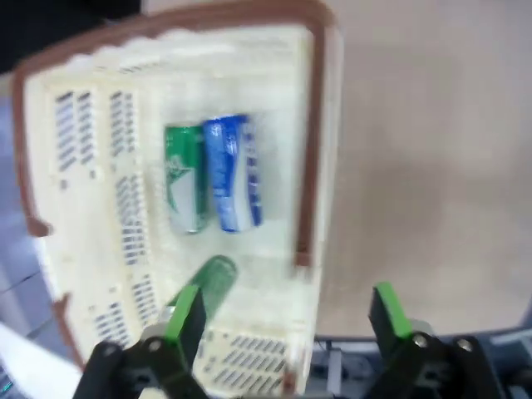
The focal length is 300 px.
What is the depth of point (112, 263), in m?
0.333
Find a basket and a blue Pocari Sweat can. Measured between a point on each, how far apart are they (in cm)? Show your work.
Basket: at (96, 97), depth: about 27.8 cm
Blue Pocari Sweat can: at (229, 135), depth: about 30.4 cm
Offset across the image: about 15.2 cm
Depth offset = 30.4 - 27.8 = 2.6 cm
Straight-line distance = sqrt(offset across the image^2 + depth offset^2) = sqrt(15.2^2 + 2.6^2) = 15.4 cm
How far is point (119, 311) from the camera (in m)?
0.345
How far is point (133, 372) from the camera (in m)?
0.082
